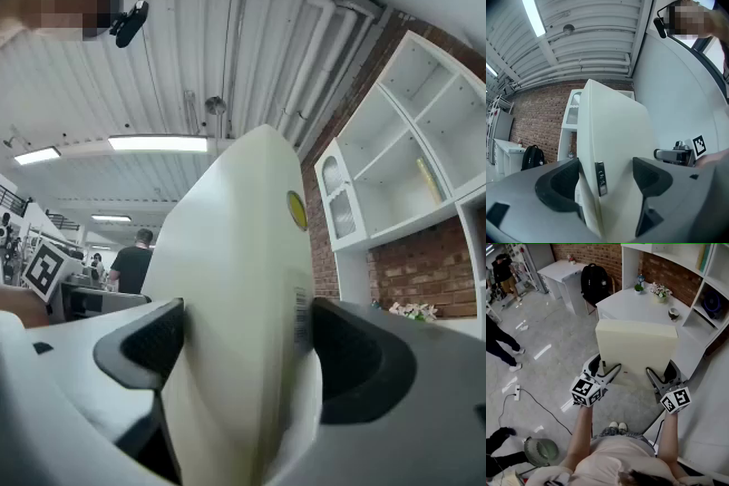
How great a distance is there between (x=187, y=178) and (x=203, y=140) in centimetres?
156.4

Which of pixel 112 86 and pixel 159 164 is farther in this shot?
pixel 159 164

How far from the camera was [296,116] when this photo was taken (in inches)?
53.35

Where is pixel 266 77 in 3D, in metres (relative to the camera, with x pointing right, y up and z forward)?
(0.236, 1.653, 1.216)

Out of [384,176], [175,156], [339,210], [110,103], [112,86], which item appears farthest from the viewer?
[175,156]

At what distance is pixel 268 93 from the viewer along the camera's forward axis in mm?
1392

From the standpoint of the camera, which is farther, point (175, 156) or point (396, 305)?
point (175, 156)

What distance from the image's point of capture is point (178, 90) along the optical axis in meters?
1.33

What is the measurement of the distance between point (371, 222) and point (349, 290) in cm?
44.3

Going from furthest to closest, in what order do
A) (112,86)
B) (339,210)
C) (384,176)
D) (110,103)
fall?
1. (110,103)
2. (112,86)
3. (339,210)
4. (384,176)

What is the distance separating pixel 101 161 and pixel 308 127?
135.68 inches

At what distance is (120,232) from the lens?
477.5cm

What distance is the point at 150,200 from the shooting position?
3.87 metres

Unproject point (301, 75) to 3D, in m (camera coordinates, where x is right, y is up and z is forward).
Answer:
(0.454, 1.284, 0.888)

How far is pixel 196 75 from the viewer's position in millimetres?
1188

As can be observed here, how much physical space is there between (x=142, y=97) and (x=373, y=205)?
2436mm

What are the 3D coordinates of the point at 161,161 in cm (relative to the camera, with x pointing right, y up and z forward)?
(-139.7, 136.9, 251.7)

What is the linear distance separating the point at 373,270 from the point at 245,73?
2.06m

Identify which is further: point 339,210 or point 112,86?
point 112,86

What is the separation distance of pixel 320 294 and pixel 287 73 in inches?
91.71

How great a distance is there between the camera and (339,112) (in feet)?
3.74

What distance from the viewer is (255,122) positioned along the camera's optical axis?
1.81 meters

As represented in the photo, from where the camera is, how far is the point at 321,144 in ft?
4.95
